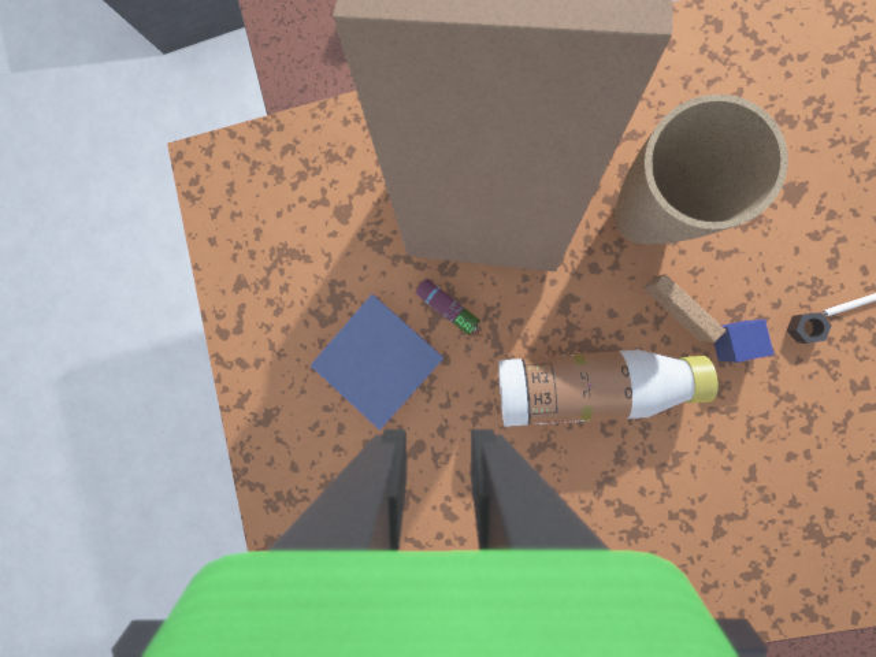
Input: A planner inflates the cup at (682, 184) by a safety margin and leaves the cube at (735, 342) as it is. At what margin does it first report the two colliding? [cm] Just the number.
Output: 7
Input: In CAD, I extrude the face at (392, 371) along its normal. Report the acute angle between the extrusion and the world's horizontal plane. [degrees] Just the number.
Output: 90
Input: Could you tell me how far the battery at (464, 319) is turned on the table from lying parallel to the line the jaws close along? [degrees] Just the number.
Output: 39
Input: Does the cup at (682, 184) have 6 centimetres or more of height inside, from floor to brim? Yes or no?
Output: Yes.
